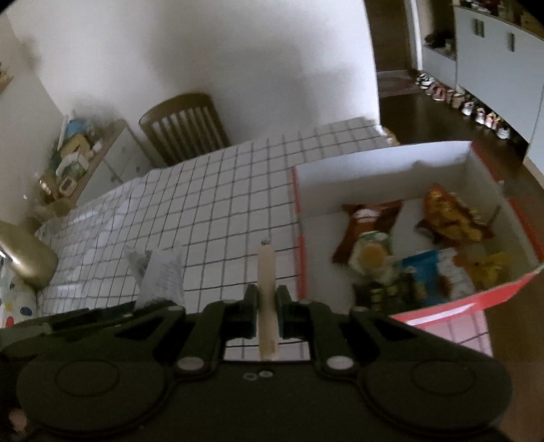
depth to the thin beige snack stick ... 13.8 cm
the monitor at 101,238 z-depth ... Can't see any monitor
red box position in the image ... 401,177
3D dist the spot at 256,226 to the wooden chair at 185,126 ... 97.0 cm
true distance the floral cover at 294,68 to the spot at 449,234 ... Not in this picture
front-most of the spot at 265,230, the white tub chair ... No white tub chair in this image
